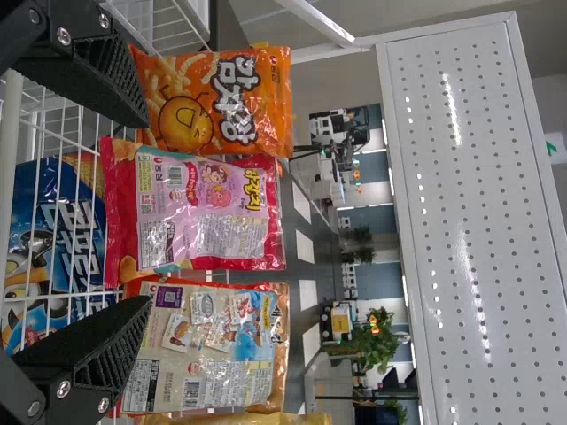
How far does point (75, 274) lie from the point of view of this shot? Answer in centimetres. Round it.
It's about 44 cm away.
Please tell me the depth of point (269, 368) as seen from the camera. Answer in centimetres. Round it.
Depth: 45 cm.
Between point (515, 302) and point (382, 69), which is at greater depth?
Point (382, 69), by depth.
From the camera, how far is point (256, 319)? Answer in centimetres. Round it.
Estimated at 46 cm.
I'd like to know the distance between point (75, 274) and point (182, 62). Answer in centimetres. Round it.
That's roughly 31 cm.
